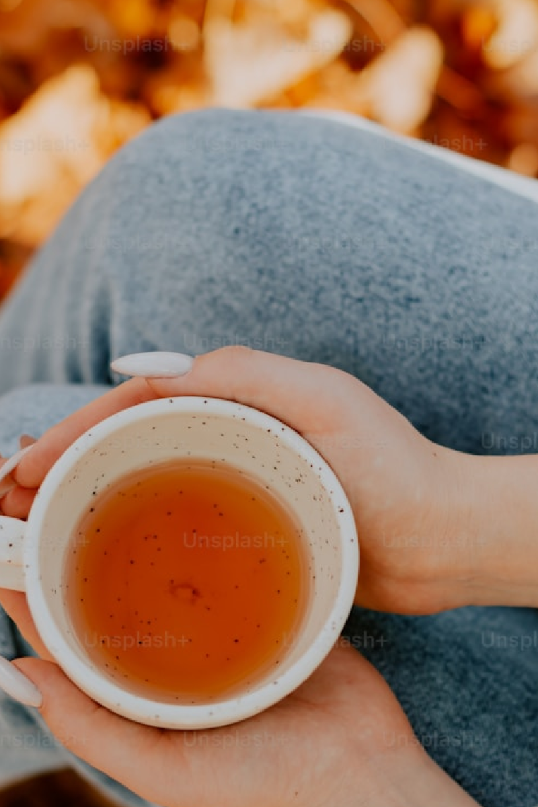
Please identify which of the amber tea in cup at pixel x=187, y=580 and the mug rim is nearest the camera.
The mug rim is nearer.
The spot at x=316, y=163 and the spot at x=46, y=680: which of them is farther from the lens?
The spot at x=316, y=163 is further away.
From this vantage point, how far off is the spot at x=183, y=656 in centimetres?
About 34.3cm.
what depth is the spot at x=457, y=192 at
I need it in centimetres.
39.5cm.
